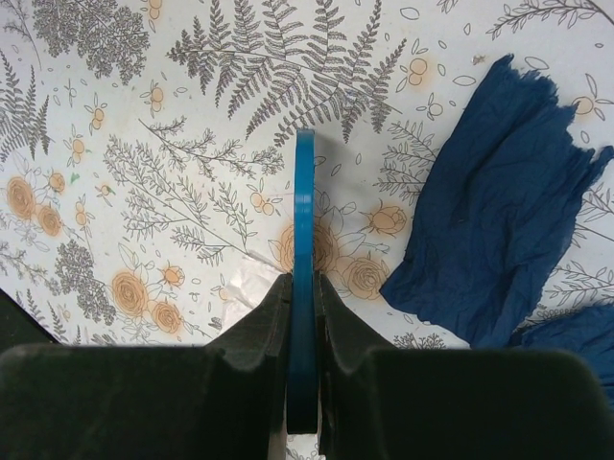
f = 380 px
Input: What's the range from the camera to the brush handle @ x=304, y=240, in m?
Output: Approximately 0.134 metres
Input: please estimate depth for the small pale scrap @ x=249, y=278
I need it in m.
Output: Approximately 0.265 metres
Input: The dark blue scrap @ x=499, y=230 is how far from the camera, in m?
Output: Approximately 0.189 metres
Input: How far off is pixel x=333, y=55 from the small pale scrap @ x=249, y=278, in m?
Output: Approximately 0.153 metres
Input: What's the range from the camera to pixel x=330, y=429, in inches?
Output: Approximately 3.3 inches
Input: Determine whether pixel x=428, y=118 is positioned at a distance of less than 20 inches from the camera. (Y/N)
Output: Y
